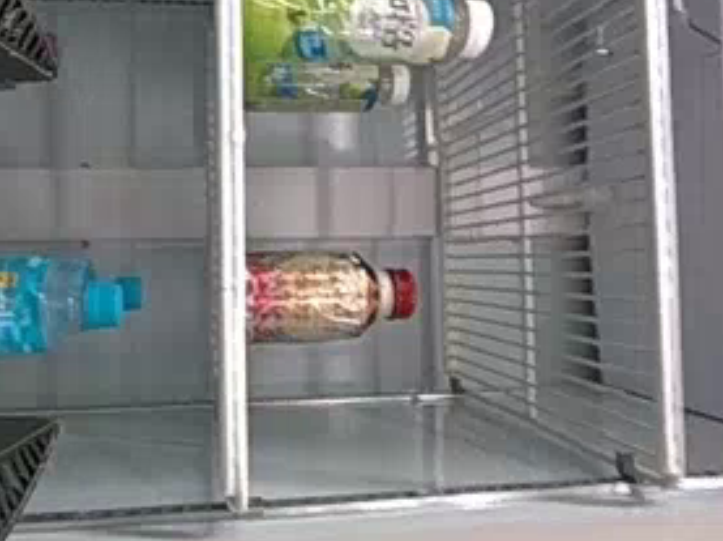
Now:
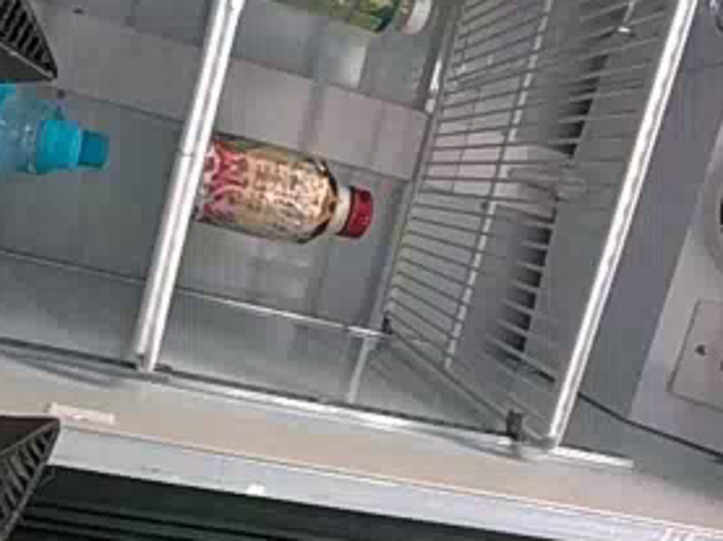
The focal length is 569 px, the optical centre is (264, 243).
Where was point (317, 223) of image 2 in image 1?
[366, 315]
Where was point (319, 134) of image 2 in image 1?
[335, 216]
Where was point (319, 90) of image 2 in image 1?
[324, 175]
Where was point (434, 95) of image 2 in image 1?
[434, 147]
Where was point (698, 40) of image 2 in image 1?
[678, 47]
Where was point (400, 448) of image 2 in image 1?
[519, 526]
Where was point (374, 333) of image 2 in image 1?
[444, 396]
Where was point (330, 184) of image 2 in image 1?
[367, 274]
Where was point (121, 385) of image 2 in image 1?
[218, 532]
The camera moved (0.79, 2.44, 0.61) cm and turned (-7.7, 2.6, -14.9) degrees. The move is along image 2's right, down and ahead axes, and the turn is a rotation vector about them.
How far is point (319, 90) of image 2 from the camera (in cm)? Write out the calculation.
Same point in image 1: (324, 175)
Lens distortion: small
Corrected for the turn = (324, 175) rotated by (7.7, -2.6, 14.9) degrees = (325, 112)
Parallax in y = 112 − 90 = 22 px
Pixels from centre = 112 − 243 = -131 px
Depth = (focal length × move down − pixels from centre × move ahead) / parallax = (569 × 2.44 − (-131) × 0.61) / 22 = (1388.36 − (-79.91)) / 22 = 1468.27 / 22 = 66.7 cm
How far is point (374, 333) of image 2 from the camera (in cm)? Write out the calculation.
Same point in image 1: (444, 396)
Lens distortion: small
Corrected for the turn = (444, 396) rotated by (7.7, -2.6, 14.9) degrees = (378, 352)
Parallax in y = 352 − 333 = 19 px
Pixels from centre = 352 − 243 = 109 px
Depth = (focal length × move down − pixels from centre × move ahead) / parallax = (569 × 2.44 − 109 × 0.61) / 19 = (1388.36 − 66.49) / 19 = 1321.87 / 19 = 69.6 cm
